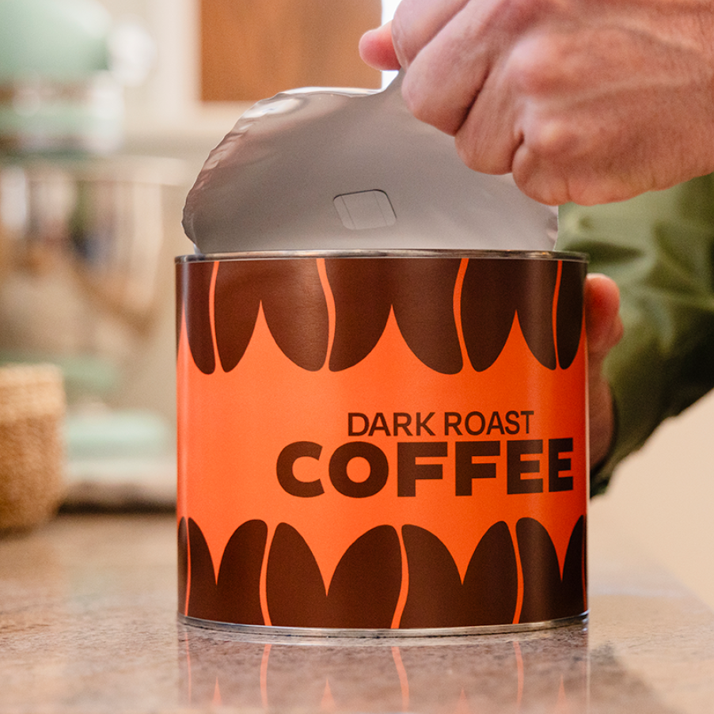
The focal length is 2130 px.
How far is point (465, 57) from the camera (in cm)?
65.5
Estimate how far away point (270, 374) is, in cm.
67.3
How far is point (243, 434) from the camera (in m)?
0.677
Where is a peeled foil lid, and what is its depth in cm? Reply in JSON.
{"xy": [351, 183], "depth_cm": 70.9}
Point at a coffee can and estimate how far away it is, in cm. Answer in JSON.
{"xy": [382, 442], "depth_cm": 66.6}
